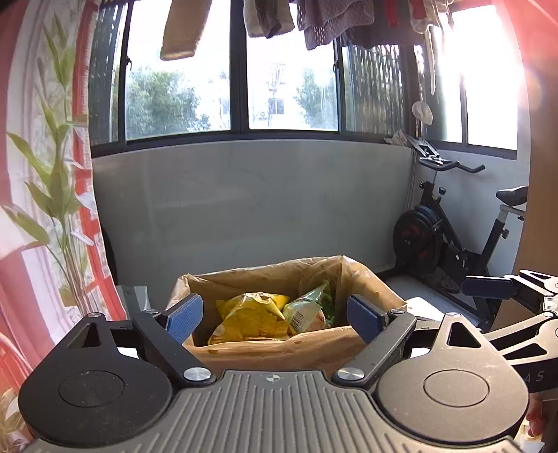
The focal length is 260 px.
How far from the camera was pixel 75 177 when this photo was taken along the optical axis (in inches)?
20.93

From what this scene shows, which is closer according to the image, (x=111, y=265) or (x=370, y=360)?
(x=370, y=360)

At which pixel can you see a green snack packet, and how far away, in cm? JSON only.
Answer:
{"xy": [309, 310], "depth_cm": 35.5}

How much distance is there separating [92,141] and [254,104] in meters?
1.038

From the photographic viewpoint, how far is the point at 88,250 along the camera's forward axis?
0.598m

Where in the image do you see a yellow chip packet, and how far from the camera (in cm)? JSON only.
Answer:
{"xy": [249, 319], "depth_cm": 35.6}

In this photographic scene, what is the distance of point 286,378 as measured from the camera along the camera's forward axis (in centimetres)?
6.0

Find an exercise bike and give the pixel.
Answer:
[450, 237]

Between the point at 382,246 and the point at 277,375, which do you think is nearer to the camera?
the point at 277,375

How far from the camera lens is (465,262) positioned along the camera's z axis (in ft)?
3.908

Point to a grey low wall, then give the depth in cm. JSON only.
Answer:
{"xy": [251, 206], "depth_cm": 151.9}

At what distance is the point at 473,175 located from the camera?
1.309 metres

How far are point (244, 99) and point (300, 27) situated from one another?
0.569m

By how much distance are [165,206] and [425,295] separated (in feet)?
5.643

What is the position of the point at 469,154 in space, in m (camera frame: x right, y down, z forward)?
(1.317, -0.558, 1.325)

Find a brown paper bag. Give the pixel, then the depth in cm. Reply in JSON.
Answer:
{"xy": [279, 347], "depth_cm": 26.2}

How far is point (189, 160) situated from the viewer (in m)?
1.327

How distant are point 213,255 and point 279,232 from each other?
1.410ft

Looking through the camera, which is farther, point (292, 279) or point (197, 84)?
point (197, 84)

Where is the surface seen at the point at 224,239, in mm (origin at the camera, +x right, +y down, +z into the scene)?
(-288, 13, 1526)

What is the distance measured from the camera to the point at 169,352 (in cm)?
6.9

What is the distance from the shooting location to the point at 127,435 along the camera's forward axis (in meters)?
0.035
